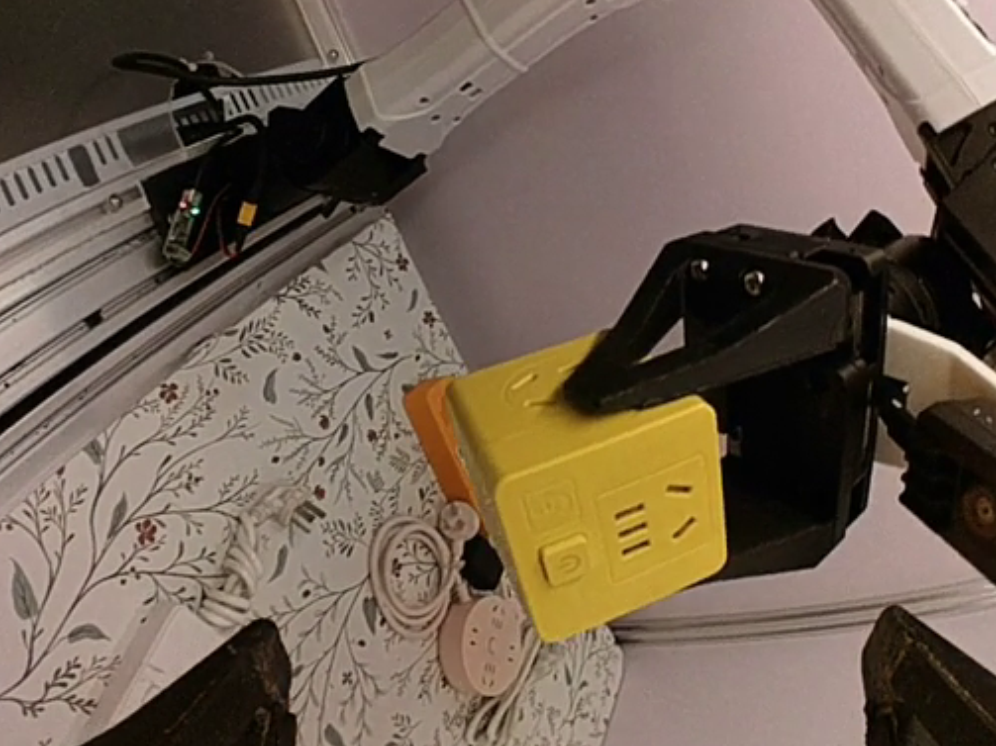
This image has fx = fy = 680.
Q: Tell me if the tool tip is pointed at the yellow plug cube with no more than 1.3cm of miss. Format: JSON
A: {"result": false}
